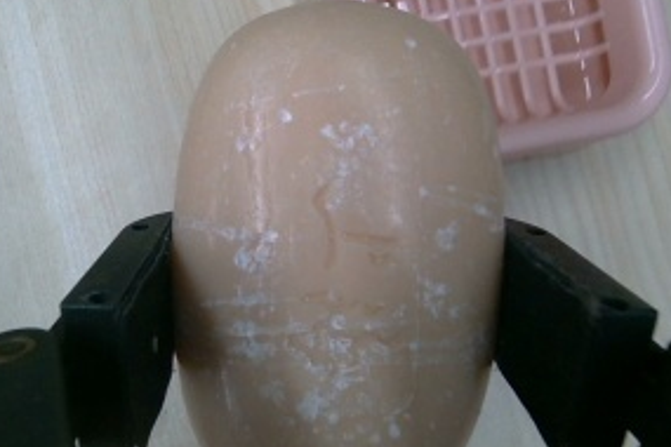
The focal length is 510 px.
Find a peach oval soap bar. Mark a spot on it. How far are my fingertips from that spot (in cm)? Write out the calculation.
Where the fingertips would meet: at (319, 238), depth: about 11.2 cm
Peach oval soap bar: at (337, 219), depth: about 6.7 cm
Forward = object depth - fingertip depth = 6.7 - 11.2 = -4.5 cm
Right of the fingertips: about -0.1 cm
Down from the fingertips: about -0.5 cm
Total distance = sqrt(forward^2 + right^2 + down^2) = sqrt((-4.5)^2 + (-0.1)^2 + (-0.5)^2) = 4.5 cm
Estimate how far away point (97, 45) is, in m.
0.172
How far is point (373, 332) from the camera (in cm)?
6.8
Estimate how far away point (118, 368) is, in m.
0.065
